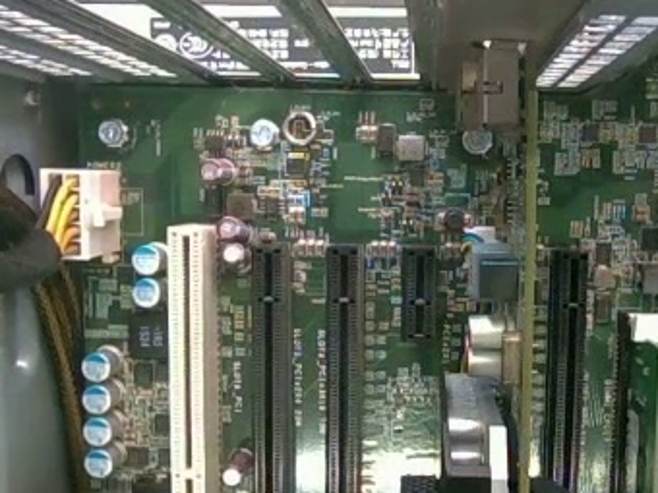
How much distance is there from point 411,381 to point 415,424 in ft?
0.041

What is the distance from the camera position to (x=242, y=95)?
215 millimetres

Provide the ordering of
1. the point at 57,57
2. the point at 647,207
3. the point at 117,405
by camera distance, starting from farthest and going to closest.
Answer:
the point at 117,405, the point at 647,207, the point at 57,57

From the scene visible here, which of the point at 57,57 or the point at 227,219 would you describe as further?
the point at 227,219

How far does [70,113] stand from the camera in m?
0.221

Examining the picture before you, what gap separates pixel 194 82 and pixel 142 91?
16 millimetres

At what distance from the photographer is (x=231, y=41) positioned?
0.158 metres

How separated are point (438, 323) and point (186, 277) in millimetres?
69

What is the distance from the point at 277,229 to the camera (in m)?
0.216

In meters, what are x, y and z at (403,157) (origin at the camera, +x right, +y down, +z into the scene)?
(0.021, -0.024, 0.209)

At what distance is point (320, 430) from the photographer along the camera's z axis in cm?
21.7

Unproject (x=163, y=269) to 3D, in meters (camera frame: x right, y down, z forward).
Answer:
(-0.044, 0.006, 0.216)

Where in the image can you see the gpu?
(477, 455)

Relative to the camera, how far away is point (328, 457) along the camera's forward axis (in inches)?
8.56

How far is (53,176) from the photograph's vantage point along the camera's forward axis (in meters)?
0.201

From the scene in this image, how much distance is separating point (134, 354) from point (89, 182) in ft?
0.166

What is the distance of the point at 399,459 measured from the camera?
0.216 meters

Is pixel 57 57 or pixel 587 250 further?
pixel 587 250
